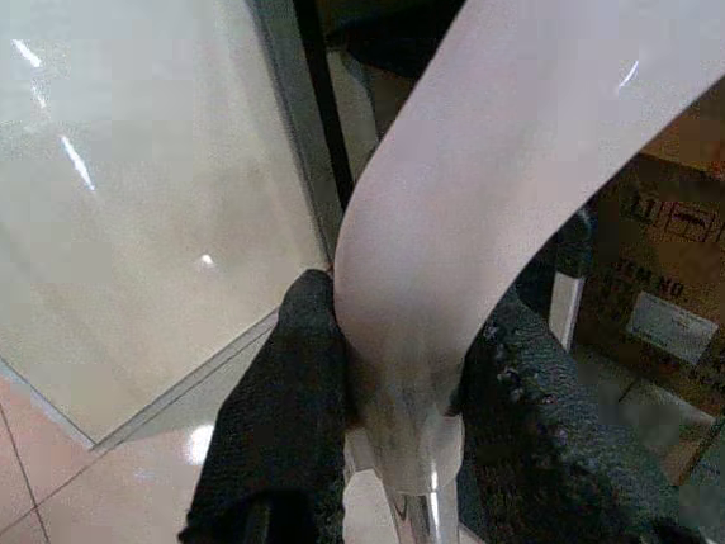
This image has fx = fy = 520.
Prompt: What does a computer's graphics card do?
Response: It produces the images that are shown on the screen.

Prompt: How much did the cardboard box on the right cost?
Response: Can't tell from the photo.

Prompt: Looking at this photo, what's the depth of the spot at pixel (114, 473)? In mm, please. Format: JSON
Response: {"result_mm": 829}

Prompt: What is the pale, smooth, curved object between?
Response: The two black gripper fingers.

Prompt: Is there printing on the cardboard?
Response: Yes, there is.

Prompt: The point near (507, 199) — depth? In mm, please. Format: JSON
Response: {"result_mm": 60}

Prompt: Please report the distance between the lens and the spot at pixel (242, 174). In mm, please. Format: JSON
Response: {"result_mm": 818}

Prompt: Could you work out the distance between the point near (507, 199) and the spot at pixel (47, 389)? In mm, please. Format: JSON
Response: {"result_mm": 885}

